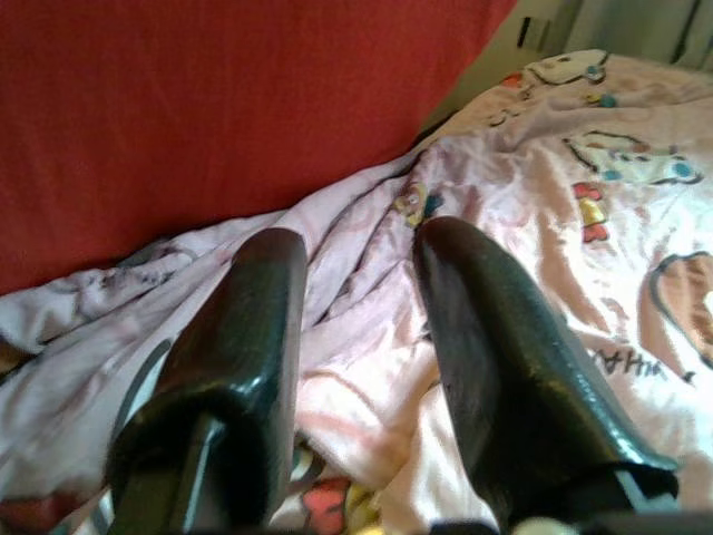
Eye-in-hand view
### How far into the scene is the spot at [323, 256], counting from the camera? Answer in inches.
19.8 inches

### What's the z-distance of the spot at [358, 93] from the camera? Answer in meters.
0.474 meters

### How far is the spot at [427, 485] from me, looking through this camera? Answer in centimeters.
30.7 centimeters

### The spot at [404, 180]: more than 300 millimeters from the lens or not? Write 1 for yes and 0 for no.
1

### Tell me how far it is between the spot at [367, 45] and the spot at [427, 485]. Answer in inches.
14.9 inches

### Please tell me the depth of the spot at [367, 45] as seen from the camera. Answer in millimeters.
421 millimeters

